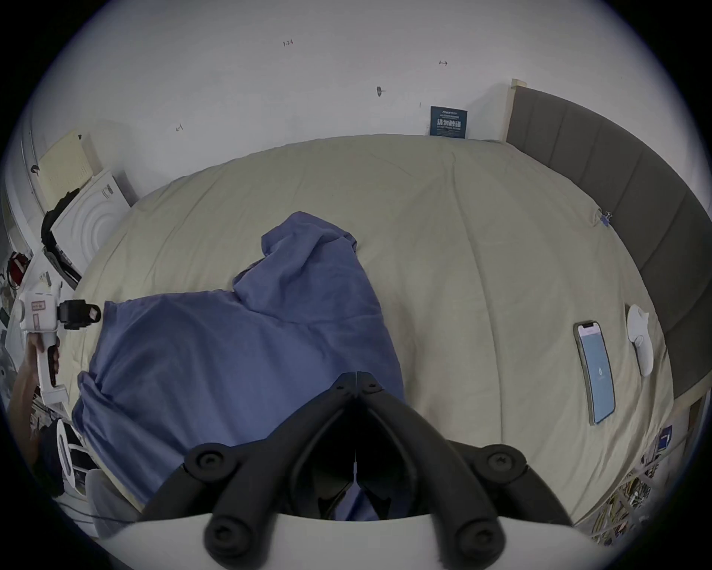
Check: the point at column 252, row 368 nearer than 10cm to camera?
no
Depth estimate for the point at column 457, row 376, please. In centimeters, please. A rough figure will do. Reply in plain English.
The camera sees the point at column 457, row 376 at a depth of 18cm.
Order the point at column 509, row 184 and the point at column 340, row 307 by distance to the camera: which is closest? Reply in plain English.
Comparing the point at column 509, row 184 with the point at column 340, row 307, the nearer to the camera is the point at column 340, row 307.
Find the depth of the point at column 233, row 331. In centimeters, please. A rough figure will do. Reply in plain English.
The distance from the camera to the point at column 233, row 331 is 19cm.
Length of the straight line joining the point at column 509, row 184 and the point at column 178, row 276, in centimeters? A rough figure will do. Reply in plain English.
The direct distance between the point at column 509, row 184 and the point at column 178, row 276 works out to 72cm.
